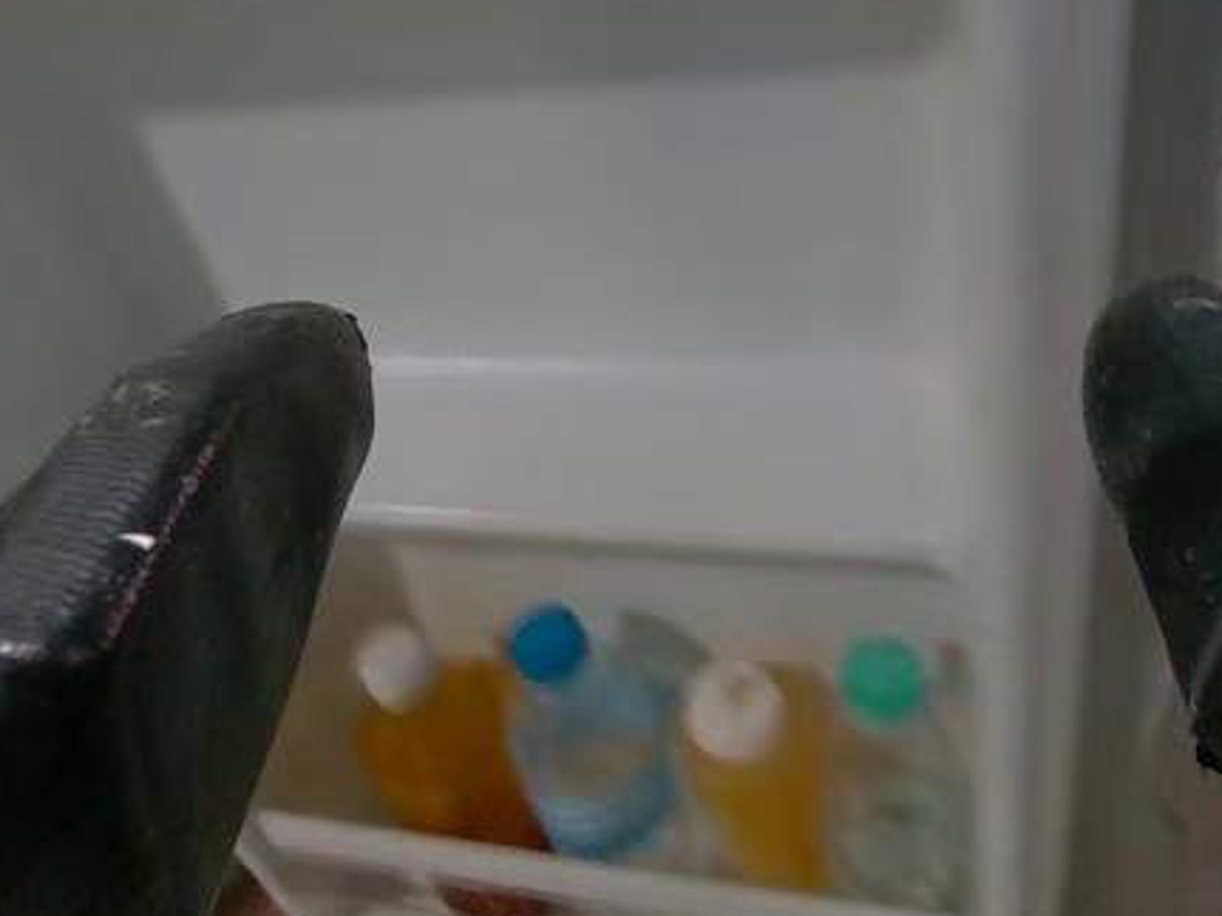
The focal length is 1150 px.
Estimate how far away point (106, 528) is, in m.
0.062
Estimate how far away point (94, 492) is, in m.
0.065
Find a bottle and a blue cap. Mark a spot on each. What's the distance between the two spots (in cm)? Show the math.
Bottle: at (749, 716), depth ≈ 48.5 cm
Blue cap: at (548, 645), depth ≈ 47.9 cm
Difference in the image plane ≈ 9.1 cm
Depth difference = 48.5 - 47.9 = 0.6 cm
Straight-line distance = √(difference in the image plane² + depth difference²) = √(9.1² + 0.6²) = 9.1 cm
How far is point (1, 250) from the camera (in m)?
0.418
